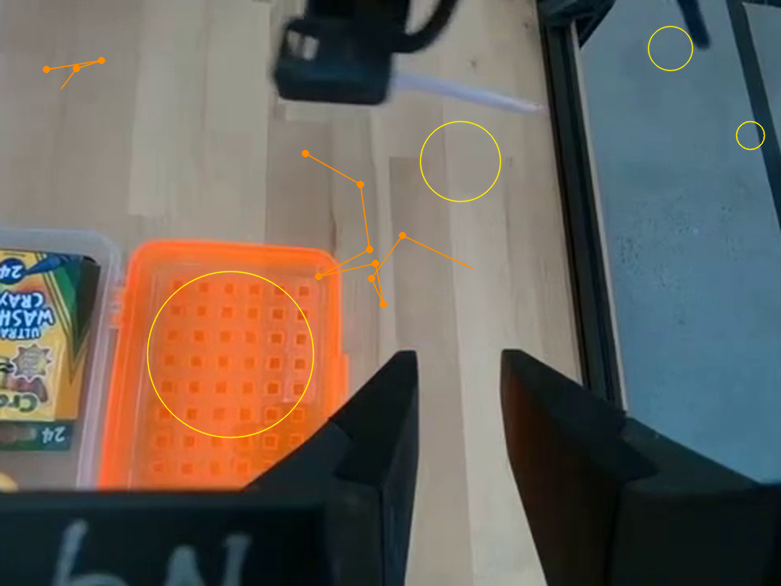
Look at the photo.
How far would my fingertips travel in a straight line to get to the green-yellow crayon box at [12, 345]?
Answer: 11.6in.
